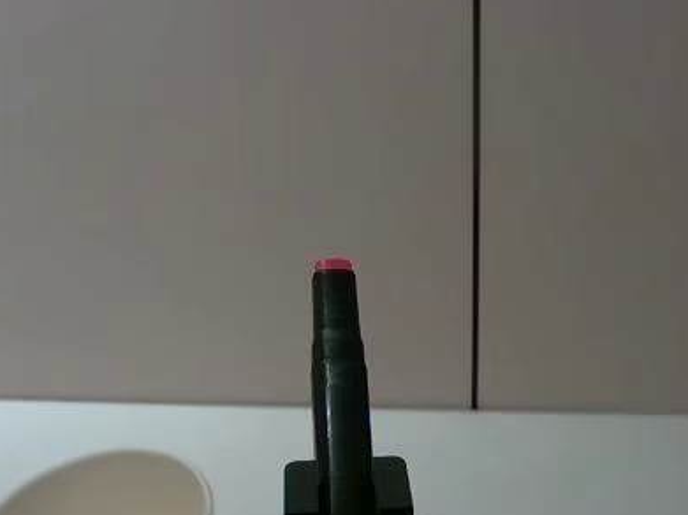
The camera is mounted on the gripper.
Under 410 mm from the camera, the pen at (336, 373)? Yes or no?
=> yes
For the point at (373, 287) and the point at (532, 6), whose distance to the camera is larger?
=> the point at (373, 287)
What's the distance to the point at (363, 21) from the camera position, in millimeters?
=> 401 mm
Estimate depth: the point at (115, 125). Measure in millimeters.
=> 447 mm
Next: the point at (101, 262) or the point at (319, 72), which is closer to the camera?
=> the point at (319, 72)
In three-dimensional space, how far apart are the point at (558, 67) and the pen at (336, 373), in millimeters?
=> 293 mm
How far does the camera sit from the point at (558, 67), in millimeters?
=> 396 mm
